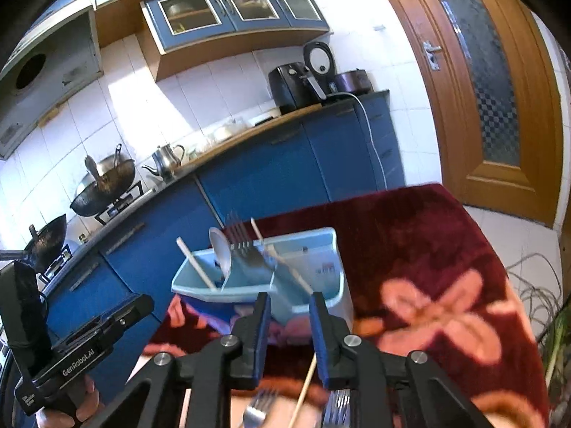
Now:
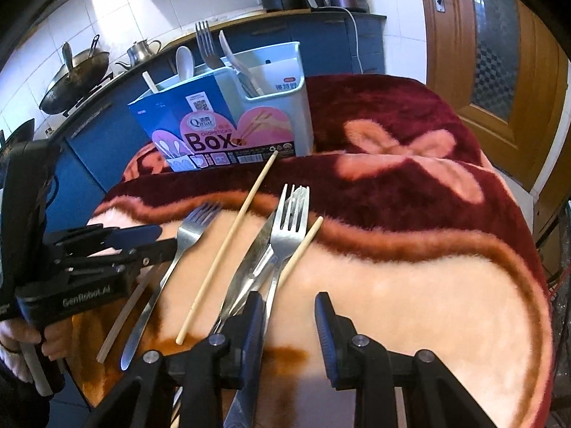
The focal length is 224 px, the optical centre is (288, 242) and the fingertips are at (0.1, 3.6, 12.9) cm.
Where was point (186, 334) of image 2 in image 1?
out of view
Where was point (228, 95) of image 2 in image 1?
[275, 304]
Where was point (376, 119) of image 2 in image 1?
[409, 276]
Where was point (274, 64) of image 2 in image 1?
[312, 253]
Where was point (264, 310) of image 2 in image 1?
out of view
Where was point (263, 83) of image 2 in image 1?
[303, 271]
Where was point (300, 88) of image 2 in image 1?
[343, 290]
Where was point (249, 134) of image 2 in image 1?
[297, 331]
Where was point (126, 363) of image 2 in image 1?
out of view
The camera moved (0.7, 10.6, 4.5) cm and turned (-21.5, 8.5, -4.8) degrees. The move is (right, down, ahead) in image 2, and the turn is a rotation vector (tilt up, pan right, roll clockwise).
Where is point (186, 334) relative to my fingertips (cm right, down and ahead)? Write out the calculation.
Match in image 1: out of view, so can't triangulate
Depth ≈ 13.0 cm
Right of the camera ≈ -6.9 cm
Down from the camera ≈ 6.2 cm
From the fingertips = (right, down, depth) - fingertips = (-6.9, 6.2, 13.0) - (0.1, 3.6, 12.9) = (-7.0, 2.6, 0.1) cm
Between the fingers? no
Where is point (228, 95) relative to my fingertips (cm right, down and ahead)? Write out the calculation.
Match in image 1: (275, 304)
Lens distortion: too large to triangulate
Depth ≈ 15.0 cm
Right of the camera ≈ -4.9 cm
Down from the camera ≈ -12.1 cm
From the fingertips = (right, down, depth) - fingertips = (-4.9, -12.1, 15.0) - (0.1, 3.6, 12.9) = (-5.0, -15.7, 2.1) cm
Between the fingers? no
